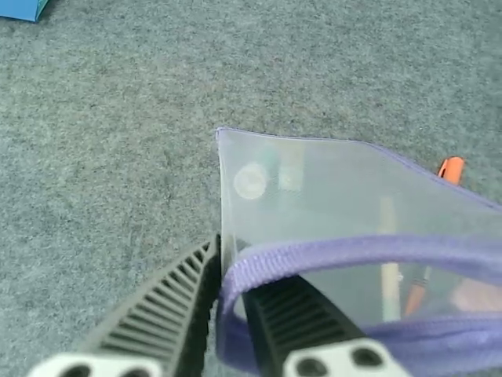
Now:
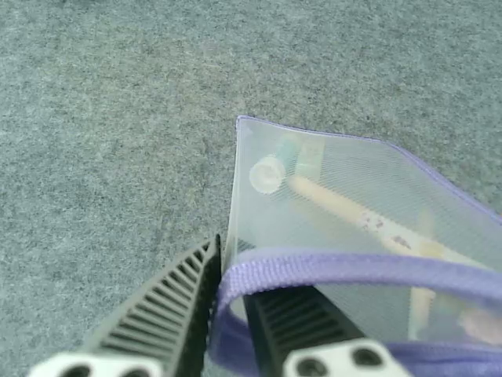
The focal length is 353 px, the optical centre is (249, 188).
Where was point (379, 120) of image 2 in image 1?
[335, 115]
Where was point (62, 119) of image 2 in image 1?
[21, 148]
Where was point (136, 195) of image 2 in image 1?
[103, 215]
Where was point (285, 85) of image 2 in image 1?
[241, 90]
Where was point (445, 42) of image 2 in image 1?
[391, 33]
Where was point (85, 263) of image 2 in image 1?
[56, 289]
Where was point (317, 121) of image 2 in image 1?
[275, 122]
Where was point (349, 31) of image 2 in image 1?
[298, 31]
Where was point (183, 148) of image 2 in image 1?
[145, 163]
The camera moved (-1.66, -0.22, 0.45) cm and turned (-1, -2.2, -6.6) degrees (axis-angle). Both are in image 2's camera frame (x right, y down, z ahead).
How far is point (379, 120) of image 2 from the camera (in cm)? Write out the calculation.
Match in image 1: (335, 115)
Lens distortion: small
With the camera's turn undone = (335, 115) rotated by (1, 2.2, 6.6) degrees = (358, 119)
Disparity in x = 358 - 379 = -21 px
Pixels from centre = 358 - 249 = 109 px
Depth = (focal length * move right - pixels from centre * move ahead) / disparity = (353 * (-1.66) - 109 * 0.45) / (-21) = (-585.98 - 49.05) / (-21) = -635.03 / (-21) = 30.2 cm
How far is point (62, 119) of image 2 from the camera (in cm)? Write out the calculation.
Match in image 1: (21, 148)
Lens distortion: small
With the camera's turn undone = (21, 148) rotated by (1, 2.2, 6.6) degrees = (45, 118)
Disparity in x = 45 - 62 = -17 px
Pixels from centre = 45 - 249 = -204 px
Depth = (focal length * move right - pixels from centre * move ahead) / disparity = (353 * (-1.66) - (-204) * 0.45) / (-17) = (-585.98 - (-91.8)) / (-17) = -494.18 / (-17) = 29.1 cm
